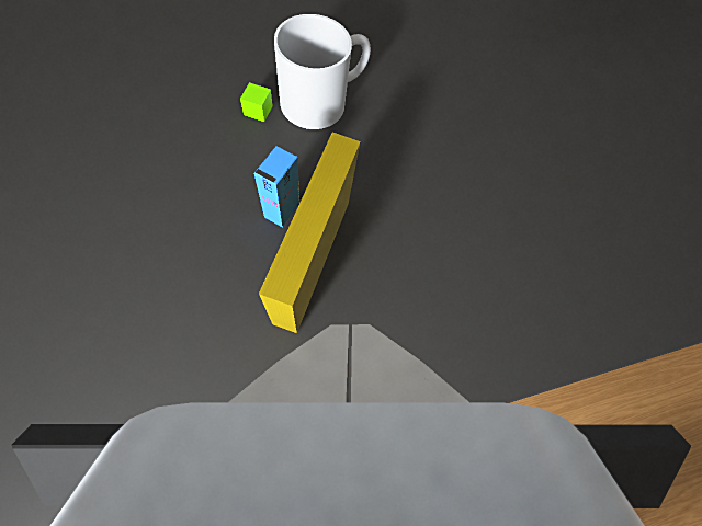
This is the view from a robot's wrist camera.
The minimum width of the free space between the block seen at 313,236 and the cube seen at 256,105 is 13 centimetres.
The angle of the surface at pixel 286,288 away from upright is 90 degrees.
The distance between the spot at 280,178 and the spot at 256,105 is 16 centimetres.
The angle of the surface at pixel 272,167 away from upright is 90 degrees.
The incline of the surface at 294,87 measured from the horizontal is 90 degrees.
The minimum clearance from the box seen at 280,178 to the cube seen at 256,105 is 10 centimetres.
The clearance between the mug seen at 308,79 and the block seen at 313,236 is 10 centimetres.
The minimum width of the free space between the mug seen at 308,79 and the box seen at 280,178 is 10 centimetres.
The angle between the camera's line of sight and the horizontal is 68 degrees.
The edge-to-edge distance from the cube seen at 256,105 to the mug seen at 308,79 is 1 centimetre.
